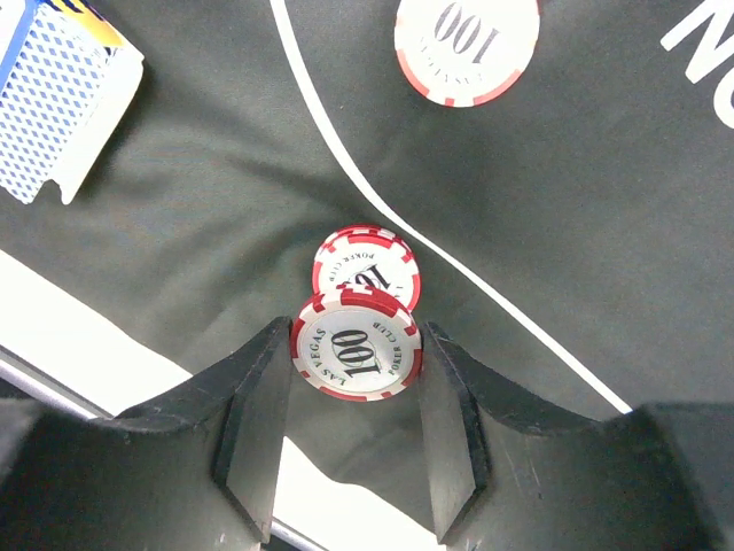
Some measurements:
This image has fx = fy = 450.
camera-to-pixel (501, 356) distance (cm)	18.7
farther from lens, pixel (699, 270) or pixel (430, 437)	pixel (699, 270)
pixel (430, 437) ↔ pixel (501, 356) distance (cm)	8.0
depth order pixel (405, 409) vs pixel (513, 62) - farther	pixel (405, 409)
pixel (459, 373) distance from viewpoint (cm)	9.7
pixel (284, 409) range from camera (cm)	13.2
